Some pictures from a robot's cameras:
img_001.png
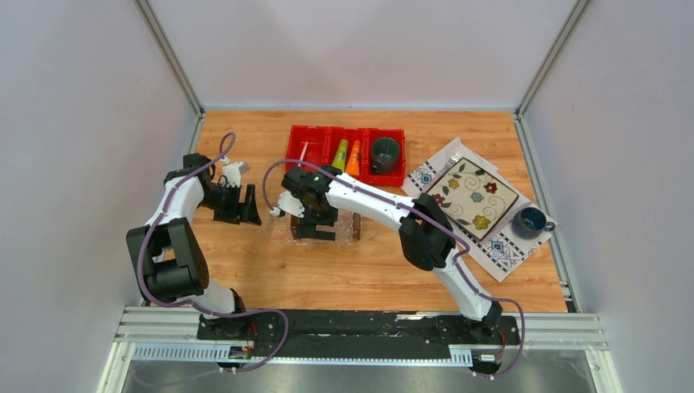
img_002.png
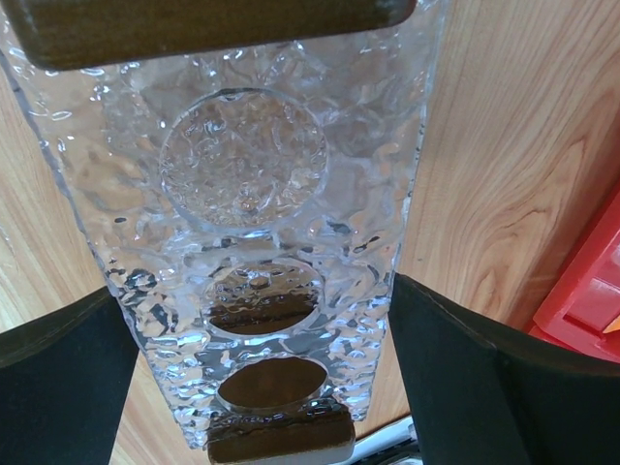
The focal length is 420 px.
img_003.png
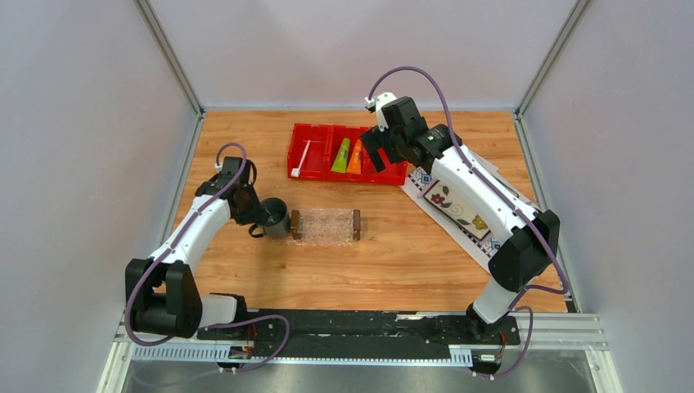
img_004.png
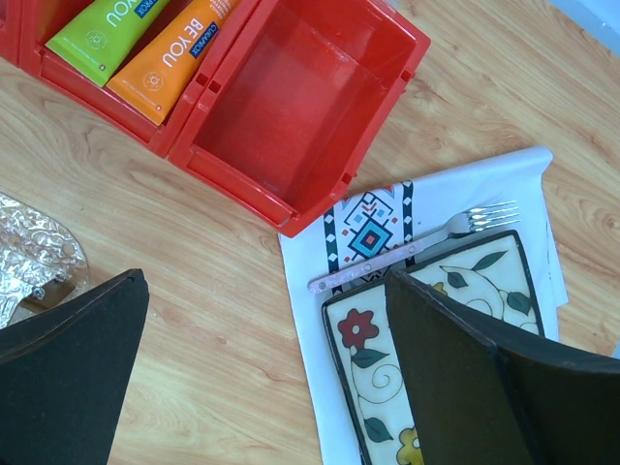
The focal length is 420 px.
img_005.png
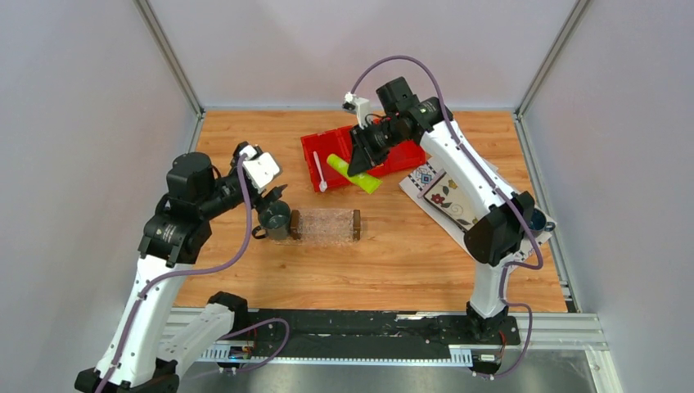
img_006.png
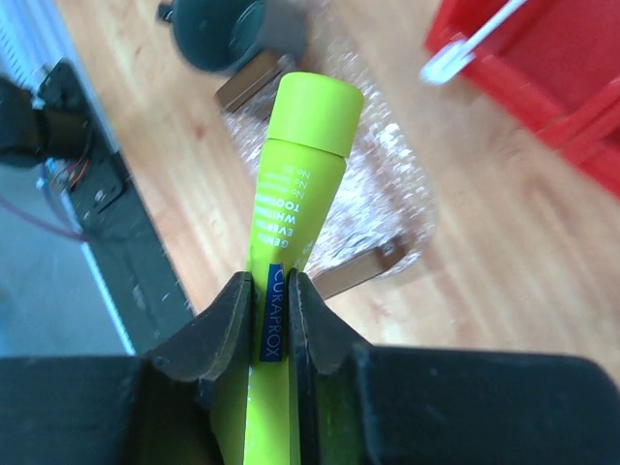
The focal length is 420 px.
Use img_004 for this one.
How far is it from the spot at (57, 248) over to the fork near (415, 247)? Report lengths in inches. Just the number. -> 12.4
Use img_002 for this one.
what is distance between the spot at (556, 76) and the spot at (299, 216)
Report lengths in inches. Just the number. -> 5.4
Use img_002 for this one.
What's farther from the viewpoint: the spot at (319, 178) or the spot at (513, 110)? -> spot at (513, 110)
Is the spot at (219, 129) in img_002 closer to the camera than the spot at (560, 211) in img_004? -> yep
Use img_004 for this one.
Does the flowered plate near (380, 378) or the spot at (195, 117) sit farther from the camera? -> flowered plate near (380, 378)
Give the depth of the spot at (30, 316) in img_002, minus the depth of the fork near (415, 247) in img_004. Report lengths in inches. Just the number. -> -8.1
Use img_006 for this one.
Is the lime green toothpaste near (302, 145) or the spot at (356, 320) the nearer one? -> lime green toothpaste near (302, 145)
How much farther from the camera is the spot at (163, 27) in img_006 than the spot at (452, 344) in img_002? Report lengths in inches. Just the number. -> 13.8
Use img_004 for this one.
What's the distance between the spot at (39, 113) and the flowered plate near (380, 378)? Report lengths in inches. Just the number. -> 14.8
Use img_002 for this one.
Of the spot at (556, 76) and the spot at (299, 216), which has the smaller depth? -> spot at (299, 216)
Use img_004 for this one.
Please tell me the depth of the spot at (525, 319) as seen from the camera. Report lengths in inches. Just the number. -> 17.2
